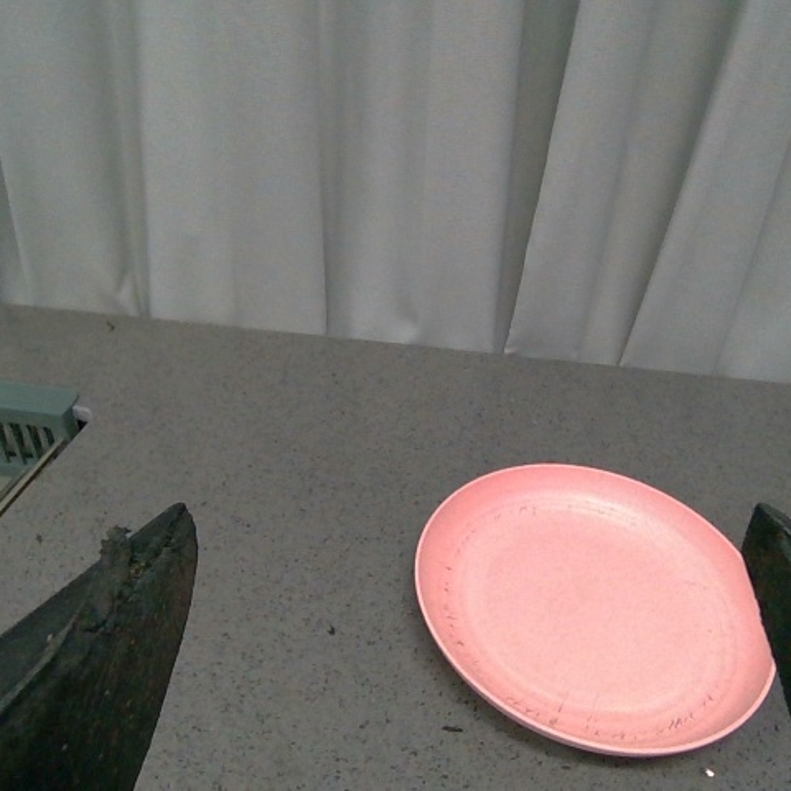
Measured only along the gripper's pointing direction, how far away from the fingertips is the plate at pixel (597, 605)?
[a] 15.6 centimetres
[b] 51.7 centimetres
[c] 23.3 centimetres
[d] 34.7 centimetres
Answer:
c
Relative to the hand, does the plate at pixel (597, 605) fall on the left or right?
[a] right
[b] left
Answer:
a
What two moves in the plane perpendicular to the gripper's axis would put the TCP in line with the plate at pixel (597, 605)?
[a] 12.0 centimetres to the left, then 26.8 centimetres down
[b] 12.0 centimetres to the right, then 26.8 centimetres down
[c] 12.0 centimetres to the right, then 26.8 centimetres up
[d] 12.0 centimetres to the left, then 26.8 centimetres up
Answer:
b
